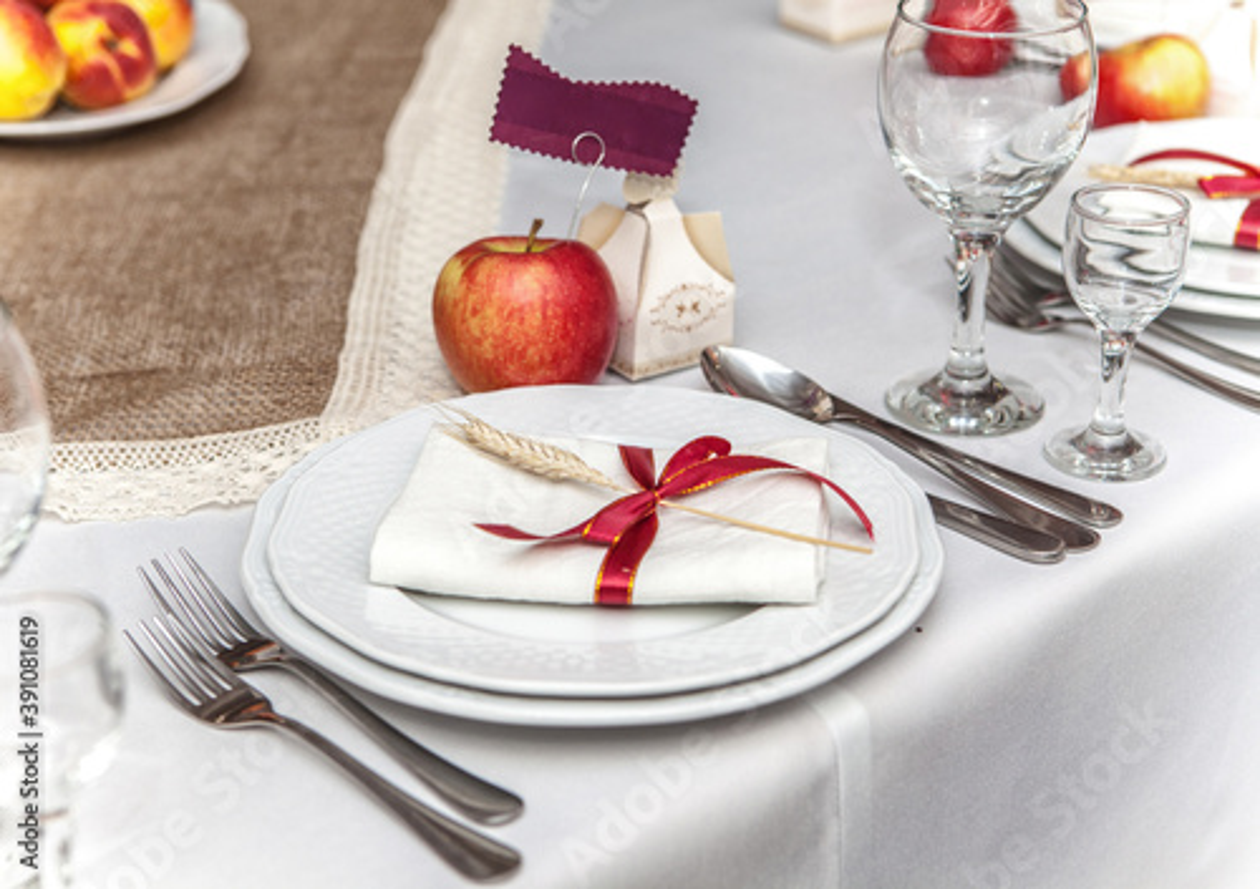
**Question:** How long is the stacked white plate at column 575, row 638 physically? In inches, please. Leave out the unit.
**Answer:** 9.9

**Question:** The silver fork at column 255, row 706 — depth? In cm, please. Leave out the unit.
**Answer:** 80.5

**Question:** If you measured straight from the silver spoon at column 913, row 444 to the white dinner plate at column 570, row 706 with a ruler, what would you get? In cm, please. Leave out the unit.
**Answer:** 25.8

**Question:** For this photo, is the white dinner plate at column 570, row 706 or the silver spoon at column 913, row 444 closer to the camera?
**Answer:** white dinner plate

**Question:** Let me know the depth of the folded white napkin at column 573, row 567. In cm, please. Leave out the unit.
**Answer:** 84.0

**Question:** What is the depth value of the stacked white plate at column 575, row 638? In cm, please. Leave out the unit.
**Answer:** 82.2

